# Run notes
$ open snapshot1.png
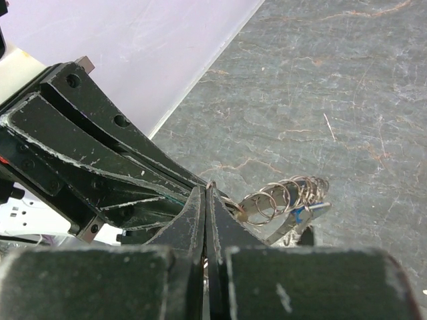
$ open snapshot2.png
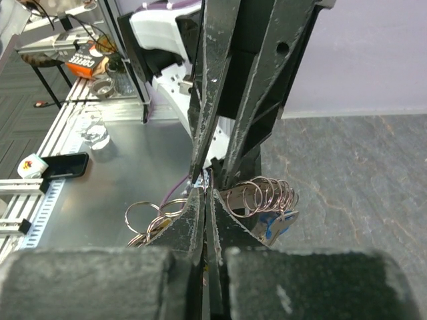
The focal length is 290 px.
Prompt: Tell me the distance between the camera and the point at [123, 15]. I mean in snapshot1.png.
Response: I'd estimate 63.2 cm.

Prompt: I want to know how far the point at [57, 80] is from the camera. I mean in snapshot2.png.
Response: It's roughly 223.5 cm from the lens.

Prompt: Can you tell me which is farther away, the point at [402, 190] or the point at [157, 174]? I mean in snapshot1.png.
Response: the point at [402, 190]

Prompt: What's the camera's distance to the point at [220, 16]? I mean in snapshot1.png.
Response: Around 80.6 cm.

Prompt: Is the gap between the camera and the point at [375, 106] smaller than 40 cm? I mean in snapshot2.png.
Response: no

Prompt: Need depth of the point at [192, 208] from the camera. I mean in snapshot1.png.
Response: Roughly 11.2 cm.

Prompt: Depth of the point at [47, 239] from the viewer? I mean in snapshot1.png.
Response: It's roughly 75.9 cm from the lens.

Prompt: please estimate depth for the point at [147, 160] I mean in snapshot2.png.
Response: That's 74.2 cm.

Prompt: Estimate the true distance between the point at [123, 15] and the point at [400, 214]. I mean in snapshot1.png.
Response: My estimate is 66.8 cm.

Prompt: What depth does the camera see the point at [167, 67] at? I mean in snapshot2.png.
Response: It's 52.4 cm away.

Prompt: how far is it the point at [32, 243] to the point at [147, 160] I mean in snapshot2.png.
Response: Around 31.8 cm.

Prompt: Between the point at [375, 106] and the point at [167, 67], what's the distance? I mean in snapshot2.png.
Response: 61.0 cm

